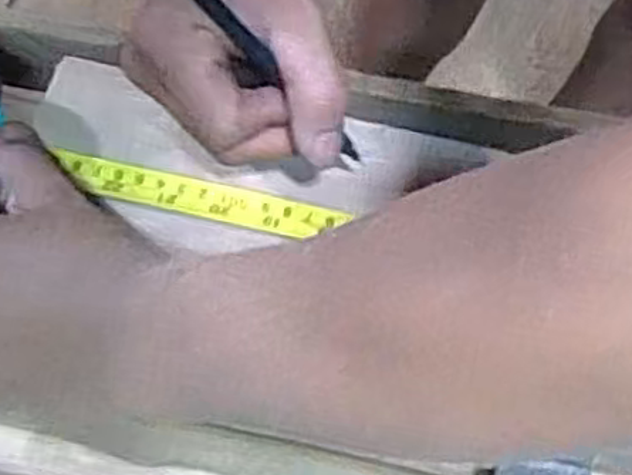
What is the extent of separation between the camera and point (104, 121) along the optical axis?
16.89 inches

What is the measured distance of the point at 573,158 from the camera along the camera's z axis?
17.2cm

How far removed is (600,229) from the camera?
156 mm

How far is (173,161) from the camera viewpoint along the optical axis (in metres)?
0.419

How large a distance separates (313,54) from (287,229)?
8.7 centimetres

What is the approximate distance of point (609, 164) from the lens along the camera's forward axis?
0.161m

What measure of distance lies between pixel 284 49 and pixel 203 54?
3.2 cm

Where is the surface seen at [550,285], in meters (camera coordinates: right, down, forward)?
(0.045, 0.009, 0.162)

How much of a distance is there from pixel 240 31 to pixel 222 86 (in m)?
0.023

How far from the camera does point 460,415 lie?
0.190 metres

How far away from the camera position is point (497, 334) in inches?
6.78

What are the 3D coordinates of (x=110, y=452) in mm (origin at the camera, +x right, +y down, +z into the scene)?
(-98, 106, 435)

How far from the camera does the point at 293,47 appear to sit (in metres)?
0.354

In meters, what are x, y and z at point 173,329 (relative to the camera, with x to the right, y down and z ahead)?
(-0.045, 0.031, 0.292)

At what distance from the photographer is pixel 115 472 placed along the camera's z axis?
433mm
